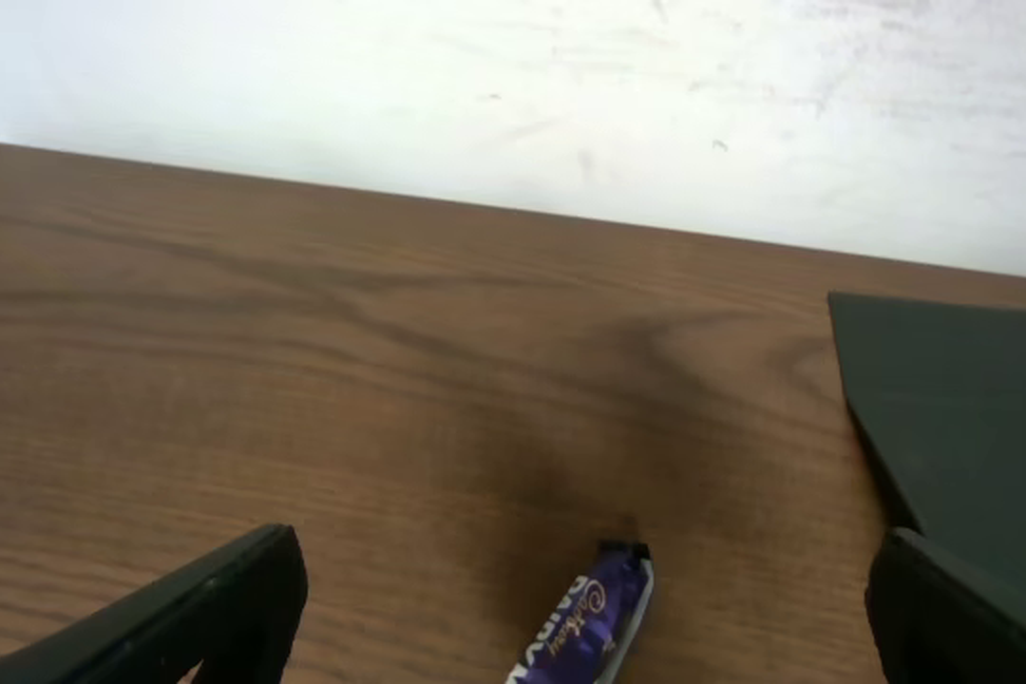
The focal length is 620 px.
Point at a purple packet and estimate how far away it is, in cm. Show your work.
Position in the image: (580, 646)
Endpoints: (561, 604), (626, 650)
Span in pixels = √((626 − 561)² + (650 − 604)²) = 80 px
True span ≈ 3.2 cm
Depth = focal length × true span ÷ span in pixels = 620 × 3.2 ÷ 80 = 24.8 cm
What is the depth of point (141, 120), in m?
0.46
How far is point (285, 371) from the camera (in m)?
0.34
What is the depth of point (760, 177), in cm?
41.9
